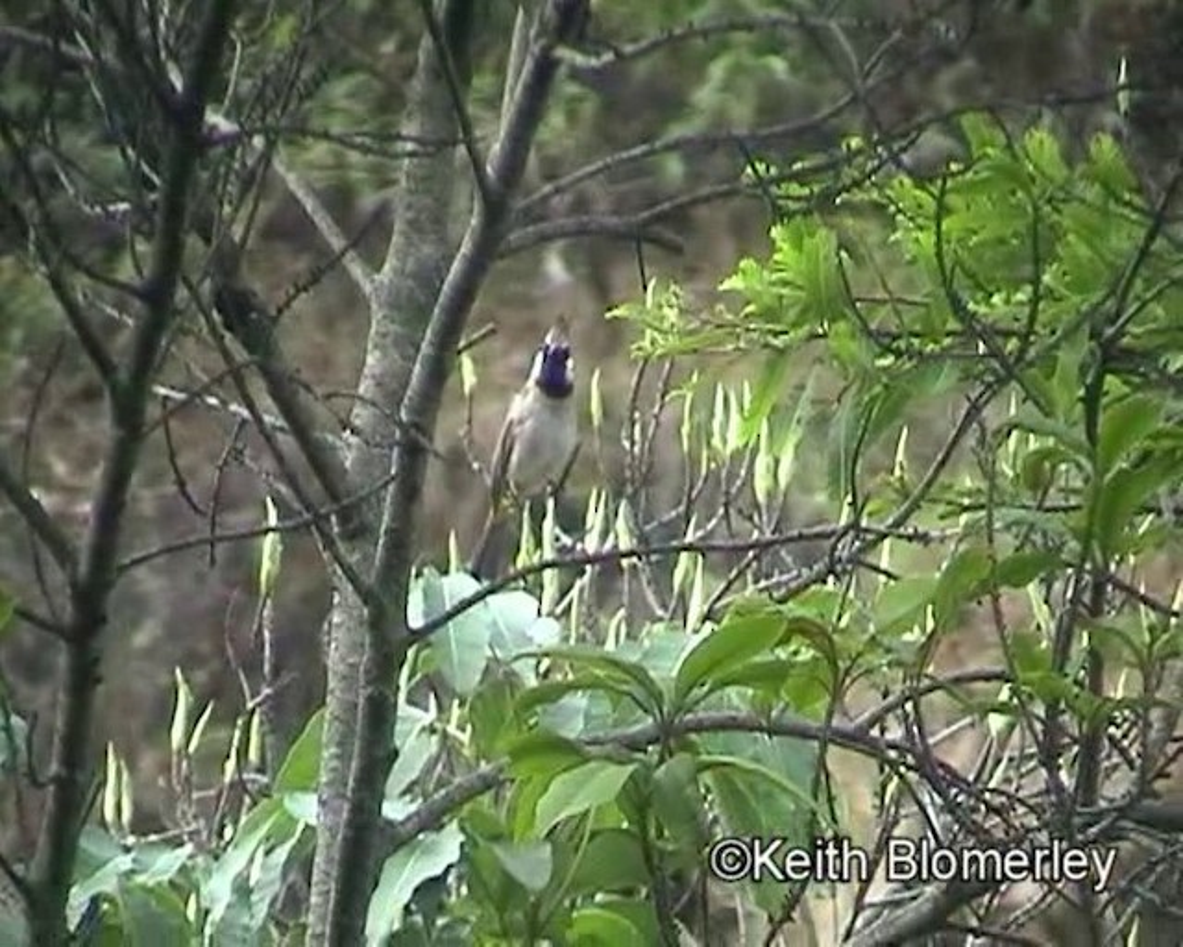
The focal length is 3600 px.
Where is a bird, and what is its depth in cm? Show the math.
Location: (531, 444)
Edge pixels: (483, 578), (566, 320)
Apparent span = √((566 − 483)² + (578 − 320)²) = 271 px
True span ≈ 18.5 cm
Distance from the camera = focal length × true span / apparent span = 3600 × 18.5 / 271 = 245.8 cm
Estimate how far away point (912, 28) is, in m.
1.492
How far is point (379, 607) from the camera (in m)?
1.523
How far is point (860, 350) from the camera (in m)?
1.603
